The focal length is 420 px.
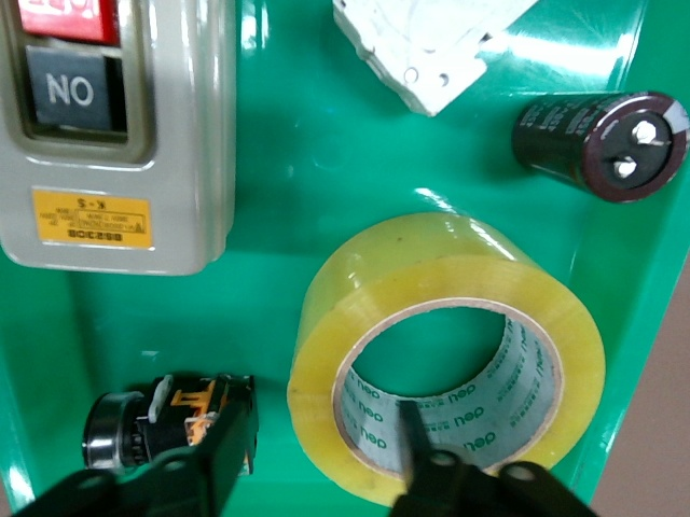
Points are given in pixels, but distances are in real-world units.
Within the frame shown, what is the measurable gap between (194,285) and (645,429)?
0.783 feet

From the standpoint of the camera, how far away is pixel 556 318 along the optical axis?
13.5 cm

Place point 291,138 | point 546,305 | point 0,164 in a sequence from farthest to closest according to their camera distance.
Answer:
point 291,138 → point 546,305 → point 0,164

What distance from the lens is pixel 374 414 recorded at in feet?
0.60

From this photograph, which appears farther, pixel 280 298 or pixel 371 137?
pixel 280 298

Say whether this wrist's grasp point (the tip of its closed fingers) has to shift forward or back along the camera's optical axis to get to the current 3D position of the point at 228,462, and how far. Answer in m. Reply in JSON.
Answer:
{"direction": "back", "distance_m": 0.026}

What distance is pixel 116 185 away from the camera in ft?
0.36

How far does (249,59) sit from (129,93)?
55 millimetres

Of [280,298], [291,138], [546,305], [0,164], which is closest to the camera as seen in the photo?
[0,164]

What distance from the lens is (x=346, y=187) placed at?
0.537ft

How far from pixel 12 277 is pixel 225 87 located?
10.4 cm

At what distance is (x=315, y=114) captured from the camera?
0.501ft

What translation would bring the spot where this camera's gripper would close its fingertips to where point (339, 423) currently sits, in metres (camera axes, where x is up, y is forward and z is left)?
(0.005, -0.017, -0.007)

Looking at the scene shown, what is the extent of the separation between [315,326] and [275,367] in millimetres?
70

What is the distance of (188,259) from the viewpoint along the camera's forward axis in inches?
4.78

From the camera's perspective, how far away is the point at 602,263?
168mm

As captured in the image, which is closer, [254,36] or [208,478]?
[208,478]

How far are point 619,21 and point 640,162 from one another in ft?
0.21

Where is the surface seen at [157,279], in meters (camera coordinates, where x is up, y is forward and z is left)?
(-0.007, 0.175, 0.080)

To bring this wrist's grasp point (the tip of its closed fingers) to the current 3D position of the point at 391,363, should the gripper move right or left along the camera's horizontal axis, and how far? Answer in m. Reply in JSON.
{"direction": "right", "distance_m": 0.031}

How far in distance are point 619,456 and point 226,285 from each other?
0.740ft

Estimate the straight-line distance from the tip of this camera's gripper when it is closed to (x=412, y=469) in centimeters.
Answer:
5.3

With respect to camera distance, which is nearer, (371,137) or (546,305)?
(546,305)

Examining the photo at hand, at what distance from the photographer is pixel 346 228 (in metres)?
0.17

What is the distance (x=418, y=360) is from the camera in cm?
19.6

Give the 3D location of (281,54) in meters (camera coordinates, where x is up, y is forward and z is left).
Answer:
(0.073, 0.144, 0.023)

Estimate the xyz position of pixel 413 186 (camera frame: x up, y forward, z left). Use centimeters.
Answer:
(3.0, 16.4, -2.6)
